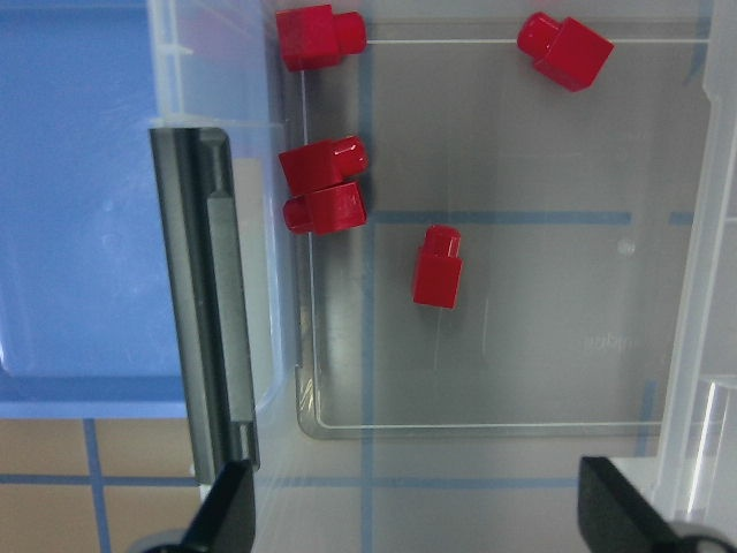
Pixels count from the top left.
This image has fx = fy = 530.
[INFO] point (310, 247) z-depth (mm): 419
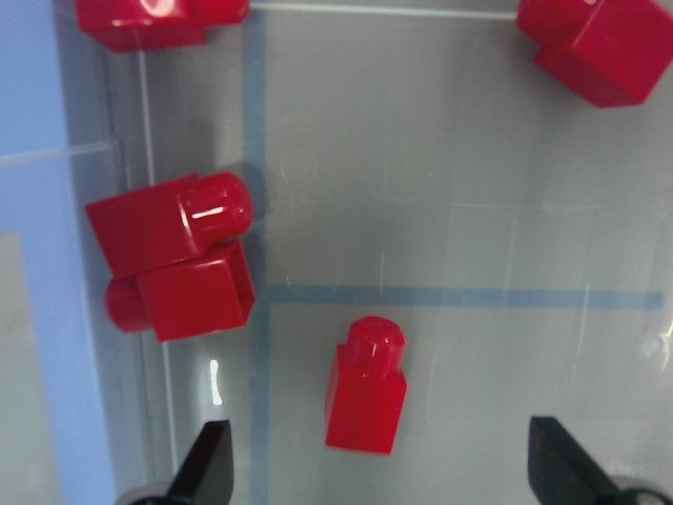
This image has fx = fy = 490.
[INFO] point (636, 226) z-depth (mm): 236
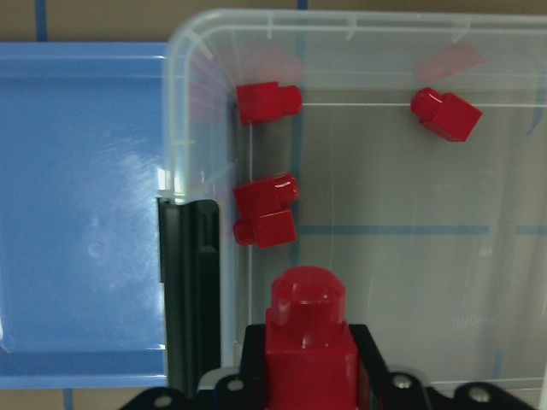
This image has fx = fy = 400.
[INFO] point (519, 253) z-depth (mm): 423
